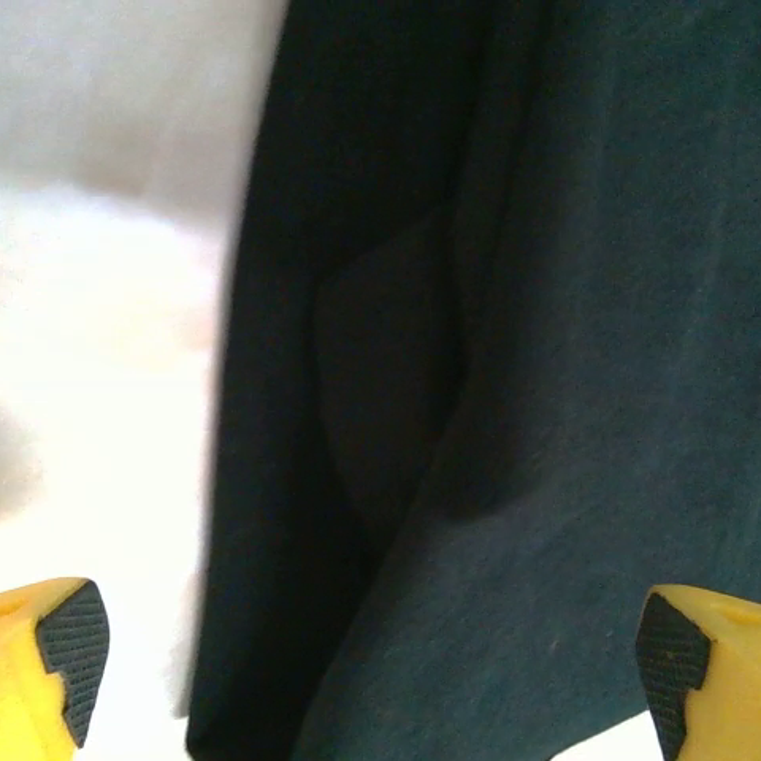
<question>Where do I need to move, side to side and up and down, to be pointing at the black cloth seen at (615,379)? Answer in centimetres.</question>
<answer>right: 6.5 and up: 0.0</answer>
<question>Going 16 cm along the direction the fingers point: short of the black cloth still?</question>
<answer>nope</answer>
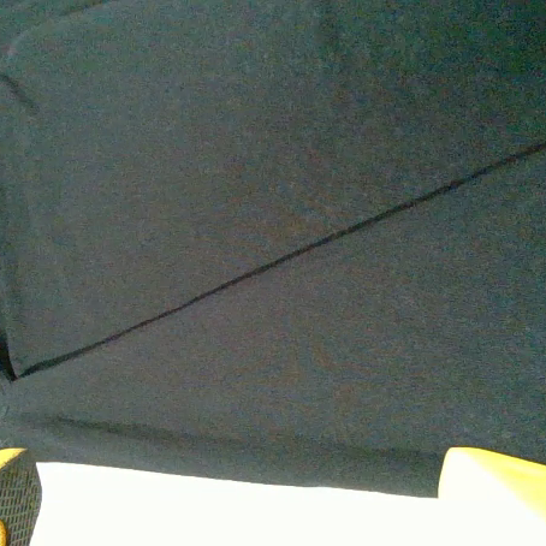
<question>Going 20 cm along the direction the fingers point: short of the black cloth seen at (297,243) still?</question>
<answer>nope</answer>
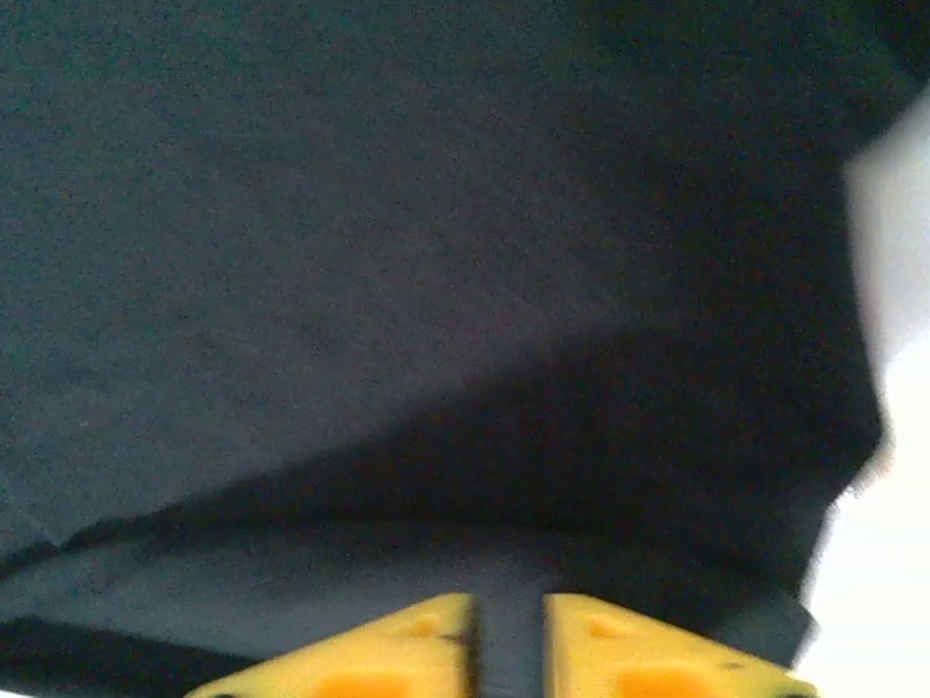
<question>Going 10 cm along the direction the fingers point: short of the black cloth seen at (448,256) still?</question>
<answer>nope</answer>
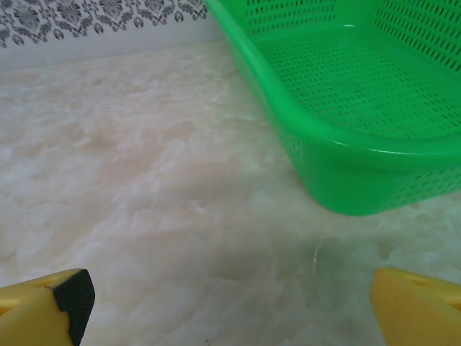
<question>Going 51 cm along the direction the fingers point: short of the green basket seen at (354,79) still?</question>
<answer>nope</answer>
